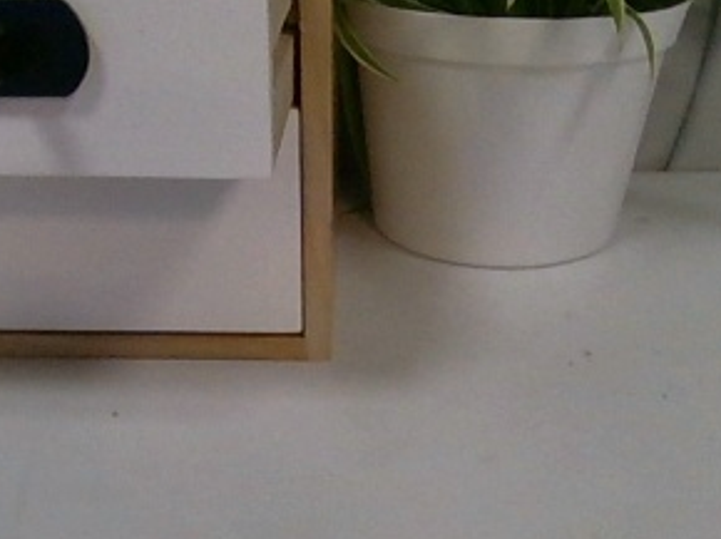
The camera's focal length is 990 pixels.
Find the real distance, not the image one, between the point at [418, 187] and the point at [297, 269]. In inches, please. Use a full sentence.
The real-world distance between the point at [418, 187] and the point at [297, 269] is approximately 5.1 inches.

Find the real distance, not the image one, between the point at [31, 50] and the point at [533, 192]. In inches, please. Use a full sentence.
The real-world distance between the point at [31, 50] and the point at [533, 192] is approximately 11.6 inches.

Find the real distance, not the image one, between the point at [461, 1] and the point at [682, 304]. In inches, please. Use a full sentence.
The real-world distance between the point at [461, 1] and the point at [682, 304] is approximately 7.4 inches.

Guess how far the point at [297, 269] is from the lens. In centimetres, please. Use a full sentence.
From where the picture was taken, the point at [297, 269] is about 42.8 centimetres away.

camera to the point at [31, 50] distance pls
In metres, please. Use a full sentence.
From where the picture was taken, the point at [31, 50] is about 0.293 metres away.

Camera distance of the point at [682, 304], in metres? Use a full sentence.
In camera coordinates, the point at [682, 304] has a depth of 0.510 metres.

